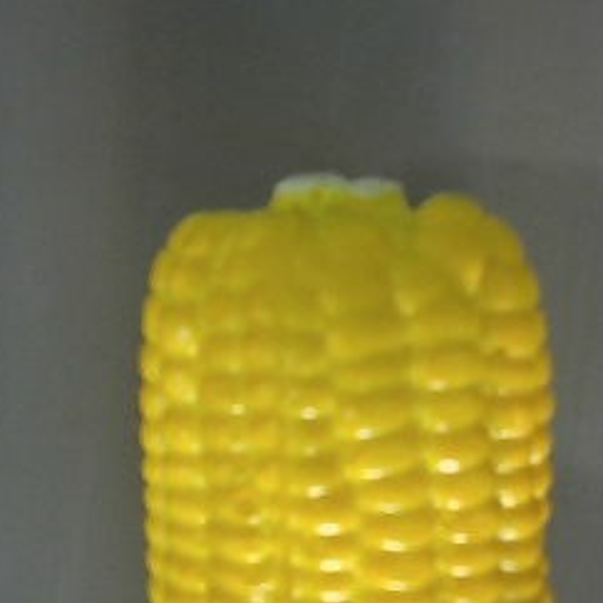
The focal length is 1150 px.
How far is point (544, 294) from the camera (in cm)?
16.8
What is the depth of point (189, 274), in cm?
13.3
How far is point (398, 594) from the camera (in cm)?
12.5
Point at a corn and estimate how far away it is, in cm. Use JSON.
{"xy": [346, 400], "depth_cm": 12.3}
